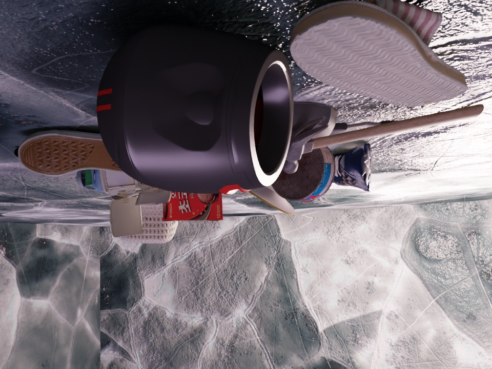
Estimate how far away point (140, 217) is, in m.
1.193
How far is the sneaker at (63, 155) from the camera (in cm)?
86.4
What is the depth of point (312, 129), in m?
0.746
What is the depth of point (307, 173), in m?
0.924
